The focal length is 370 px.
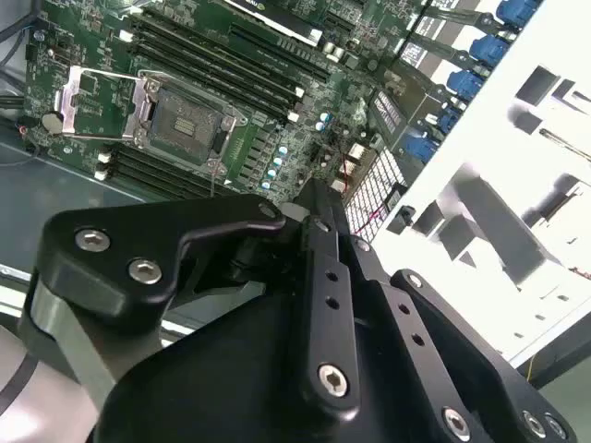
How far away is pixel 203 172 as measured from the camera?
365 mm

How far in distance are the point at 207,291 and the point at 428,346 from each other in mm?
60

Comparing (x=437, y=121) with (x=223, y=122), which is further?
(x=223, y=122)

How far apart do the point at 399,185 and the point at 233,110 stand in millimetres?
182

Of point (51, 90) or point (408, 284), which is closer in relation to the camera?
point (408, 284)

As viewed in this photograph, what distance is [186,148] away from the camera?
1.150ft

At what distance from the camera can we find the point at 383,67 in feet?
1.003

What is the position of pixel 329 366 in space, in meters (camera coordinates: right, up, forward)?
(0.006, -0.026, 0.066)

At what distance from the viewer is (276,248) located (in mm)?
110

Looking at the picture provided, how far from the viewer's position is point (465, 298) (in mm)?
469

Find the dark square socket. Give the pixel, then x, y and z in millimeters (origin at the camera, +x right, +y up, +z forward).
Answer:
(186, 121), at (-100, 91, 338)

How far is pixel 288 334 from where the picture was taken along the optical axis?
79 mm

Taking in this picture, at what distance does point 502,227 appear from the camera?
0.315 m

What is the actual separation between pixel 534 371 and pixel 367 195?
2033 mm

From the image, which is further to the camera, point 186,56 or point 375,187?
point 186,56

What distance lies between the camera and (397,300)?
0.095 m

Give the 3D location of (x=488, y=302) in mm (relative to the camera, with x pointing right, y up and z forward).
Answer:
(253, -107, 470)
